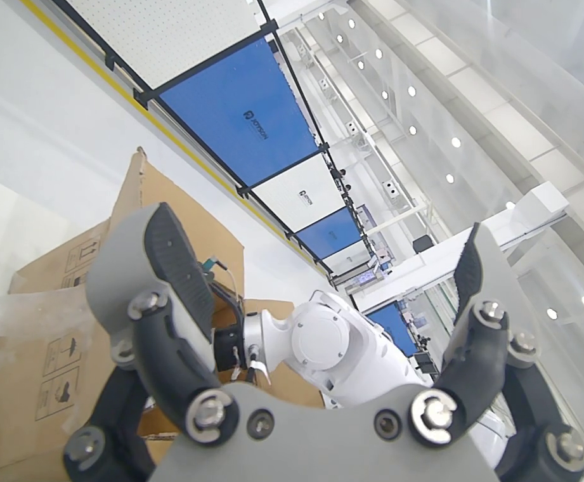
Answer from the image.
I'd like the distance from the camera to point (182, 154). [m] ~2.513 meters
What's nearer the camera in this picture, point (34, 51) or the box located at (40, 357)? the box located at (40, 357)
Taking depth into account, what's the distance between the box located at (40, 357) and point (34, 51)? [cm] ~185.0 centimeters
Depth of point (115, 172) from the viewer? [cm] ~164.3 centimeters
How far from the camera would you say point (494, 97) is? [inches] ~208.4 inches
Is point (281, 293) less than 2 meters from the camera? no
